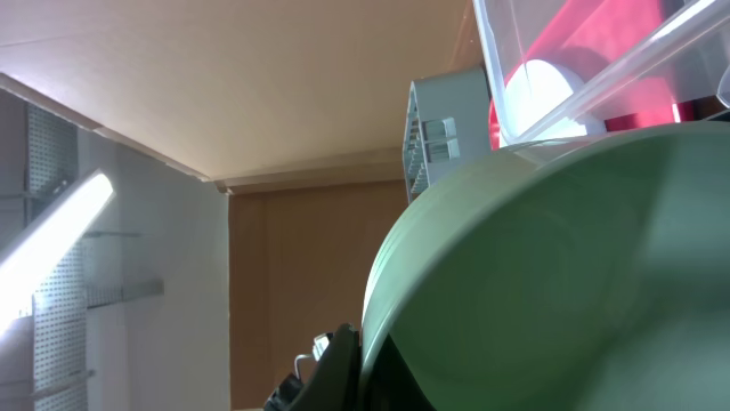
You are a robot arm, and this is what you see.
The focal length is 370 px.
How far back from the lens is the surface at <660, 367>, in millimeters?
about 115 millimeters

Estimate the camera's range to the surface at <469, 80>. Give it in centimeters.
about 52.3 centimeters

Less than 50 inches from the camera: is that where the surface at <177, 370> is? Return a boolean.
false

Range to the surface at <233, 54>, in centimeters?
about 61.1 centimeters

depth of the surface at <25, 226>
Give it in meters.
about 1.974 meters

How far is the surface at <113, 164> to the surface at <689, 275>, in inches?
about 118.5 inches

